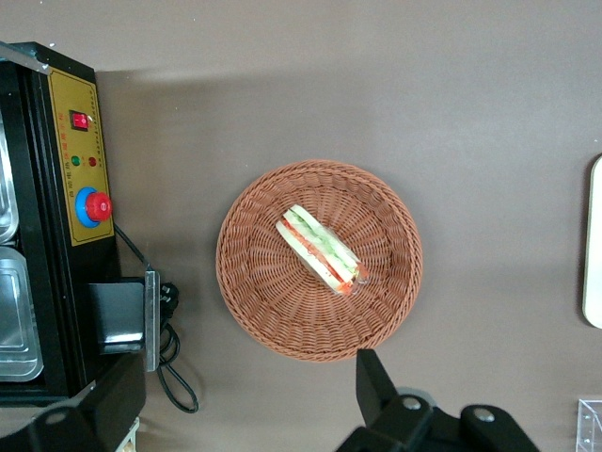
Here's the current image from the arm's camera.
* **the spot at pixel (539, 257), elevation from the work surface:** 0 millimetres
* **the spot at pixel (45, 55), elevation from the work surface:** 113 millimetres
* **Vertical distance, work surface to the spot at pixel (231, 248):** 46 millimetres
